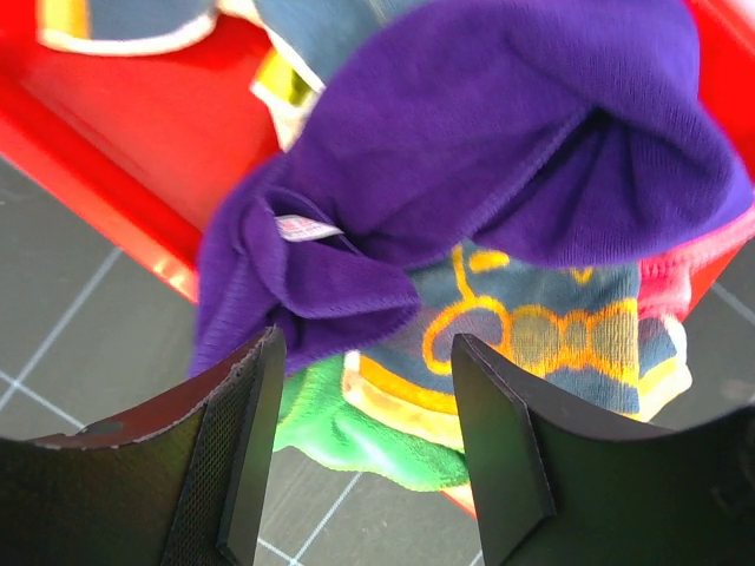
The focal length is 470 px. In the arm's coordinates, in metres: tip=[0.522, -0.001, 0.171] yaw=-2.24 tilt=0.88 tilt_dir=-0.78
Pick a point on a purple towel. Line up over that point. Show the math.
Purple towel: pixel (540, 130)
Where the gripper would land: (351, 324)
Gap right in the image ≈ 0.074 m
Gap up in the image ≈ 0.081 m
Image right, in the arm's axes = (cos(yaw), sin(yaw)) = (cos(-2.24), sin(-2.24)) = (-0.620, -0.784)
Image up, in the arm's axes = (-sin(yaw), cos(yaw)) = (0.784, -0.620)
Move = gap right · image right + gap up · image up = 0.074 · (-0.620, -0.784) + 0.081 · (0.784, -0.620) = (0.018, -0.108) m
Target = tip + move = (0.522, -0.001) + (0.018, -0.108) = (0.540, -0.109) m
Distance to move = √(0.018² + (-0.108)²) = 0.109 m
Lined up to begin with (within 0.02 m)? 0.109 ≥ 0.02, so no
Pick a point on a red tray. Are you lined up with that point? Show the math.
Red tray: pixel (139, 142)
Where the gripper would land: (351, 324)
Gap right in the image ≈ -0.122 m
Gap up in the image ≈ 0.106 m
Image right, in the arm's axes = (cos(yaw), sin(yaw)) = (cos(-2.24), sin(-2.24)) = (-0.620, -0.784)
Image up, in the arm's axes = (-sin(yaw), cos(yaw)) = (0.784, -0.620)
Move = gap right · image right + gap up · image up = -0.122 · (-0.620, -0.784) + 0.106 · (0.784, -0.620) = (0.159, 0.030) m
Target = tip + move = (0.522, -0.001) + (0.159, 0.030) = (0.681, 0.029) m
Distance to move = √(0.159² + 0.030²) = 0.162 m
Lined up (within 0.02 m)? 0.162 ≥ 0.02, so no
